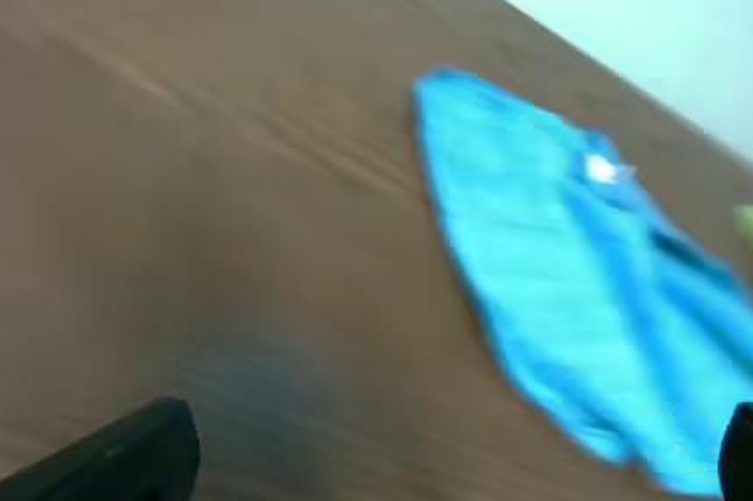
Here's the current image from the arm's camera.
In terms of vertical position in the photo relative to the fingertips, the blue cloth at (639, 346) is further up.
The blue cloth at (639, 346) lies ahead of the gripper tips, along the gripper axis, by 22.7 centimeters.
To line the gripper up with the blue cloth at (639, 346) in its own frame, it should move 12.0 centimeters to the right and 15.9 centimeters down.
